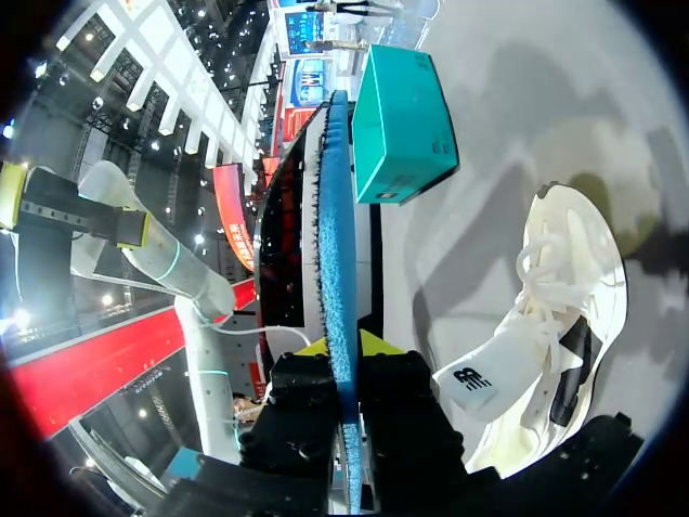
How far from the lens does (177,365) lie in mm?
4583

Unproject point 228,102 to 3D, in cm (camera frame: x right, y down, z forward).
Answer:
(-405.3, -526.6, 577.3)

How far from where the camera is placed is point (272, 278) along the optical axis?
2.645 metres

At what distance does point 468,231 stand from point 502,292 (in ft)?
0.411

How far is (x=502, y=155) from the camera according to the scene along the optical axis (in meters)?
0.235

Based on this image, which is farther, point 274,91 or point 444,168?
point 274,91

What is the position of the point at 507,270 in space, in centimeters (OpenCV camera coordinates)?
(21.8, 1.9, 25.2)

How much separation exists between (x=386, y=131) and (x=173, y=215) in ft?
21.654

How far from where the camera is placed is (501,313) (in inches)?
10.38

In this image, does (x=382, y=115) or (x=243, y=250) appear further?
(x=243, y=250)

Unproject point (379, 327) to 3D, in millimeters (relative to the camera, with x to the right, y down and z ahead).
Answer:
(416, 831, 2641)

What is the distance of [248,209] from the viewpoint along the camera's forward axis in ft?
20.192

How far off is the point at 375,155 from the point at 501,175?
49.5 centimetres

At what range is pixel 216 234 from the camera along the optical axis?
6.208m

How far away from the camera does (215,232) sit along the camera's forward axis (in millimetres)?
6191

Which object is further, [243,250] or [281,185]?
[243,250]

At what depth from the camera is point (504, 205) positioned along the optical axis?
0.820 ft

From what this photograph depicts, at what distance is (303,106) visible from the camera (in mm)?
5762

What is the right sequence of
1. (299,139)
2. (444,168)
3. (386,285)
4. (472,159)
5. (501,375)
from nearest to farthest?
1. (501,375)
2. (472,159)
3. (444,168)
4. (386,285)
5. (299,139)

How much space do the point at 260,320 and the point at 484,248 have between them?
9.080 ft

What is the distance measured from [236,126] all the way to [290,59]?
2.899m

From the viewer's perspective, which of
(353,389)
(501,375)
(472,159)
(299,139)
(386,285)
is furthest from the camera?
(299,139)

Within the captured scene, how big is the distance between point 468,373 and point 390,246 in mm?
750
